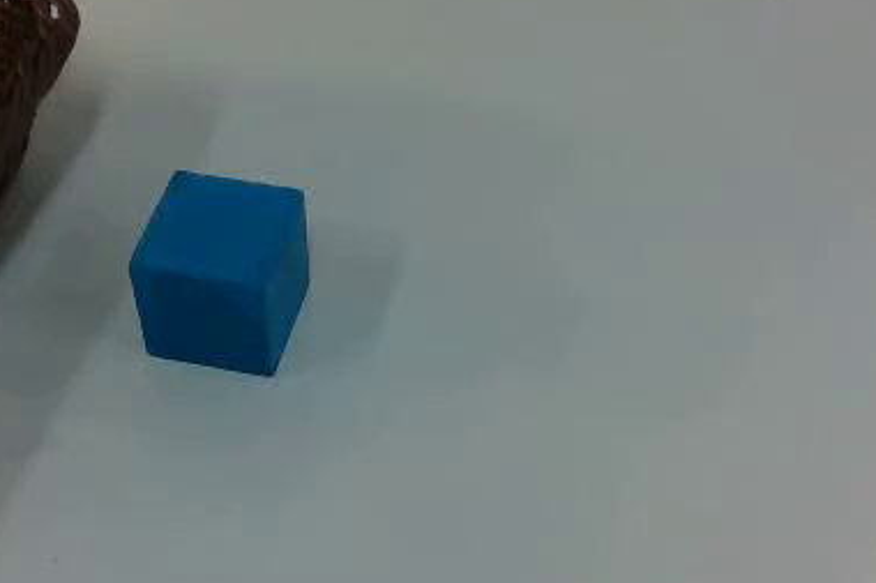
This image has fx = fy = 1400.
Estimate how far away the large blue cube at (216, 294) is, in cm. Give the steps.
Physical size ≈ 6.8 cm
Endpoints: (205, 365), (235, 178)
Size in pixels = √((235 - 205)² + (365 - 178)²) = 189 px
Distance = focal length × physical size / size in pixels = 1400 × 6.8 / 189 = 50.4 cm
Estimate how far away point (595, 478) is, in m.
0.477
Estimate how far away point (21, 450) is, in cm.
48.8
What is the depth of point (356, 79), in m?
0.623
